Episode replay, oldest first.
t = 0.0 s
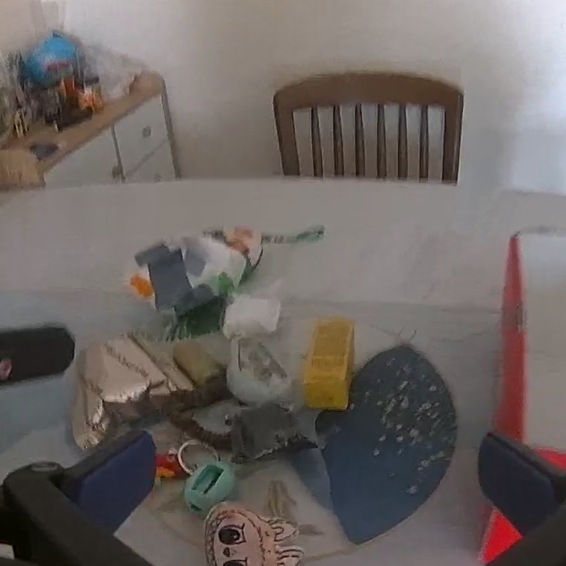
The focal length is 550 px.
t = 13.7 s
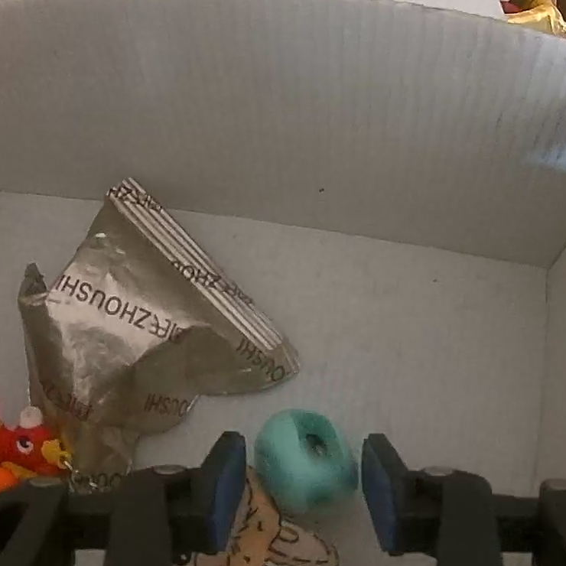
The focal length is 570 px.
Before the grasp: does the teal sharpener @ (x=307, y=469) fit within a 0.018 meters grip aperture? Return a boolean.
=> False
